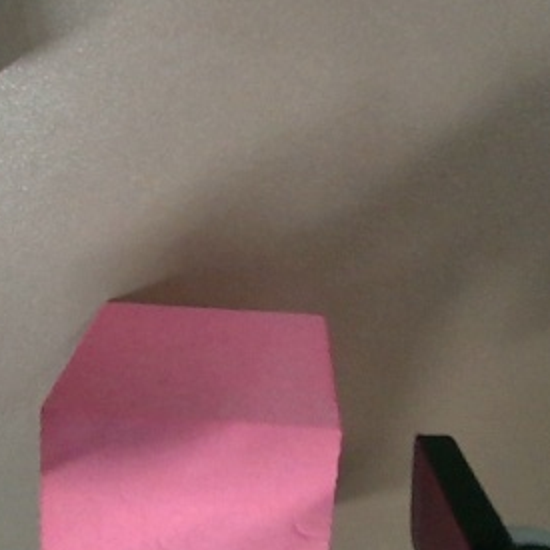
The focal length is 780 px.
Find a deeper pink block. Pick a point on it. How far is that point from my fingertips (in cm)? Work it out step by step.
Where the fingertips would meet: pixel (185, 473), depth ≈ 16.4 cm
Deeper pink block: pixel (191, 421), depth ≈ 15.0 cm
Ahead = object depth - fingertip depth = 15.0 - 16.4 = -1.4 cm
Right of the fingertips ≈ 0.2 cm
Down from the fingertips ≈ -1.6 cm
Distance = sqrt(ahead^2 + right^2 + down^2) = sqrt((-1.4)^2 + 0.2^2 + (-1.6)^2) = 2.1 cm
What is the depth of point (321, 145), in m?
0.20
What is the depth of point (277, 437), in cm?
15.0
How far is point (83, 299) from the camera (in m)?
0.21
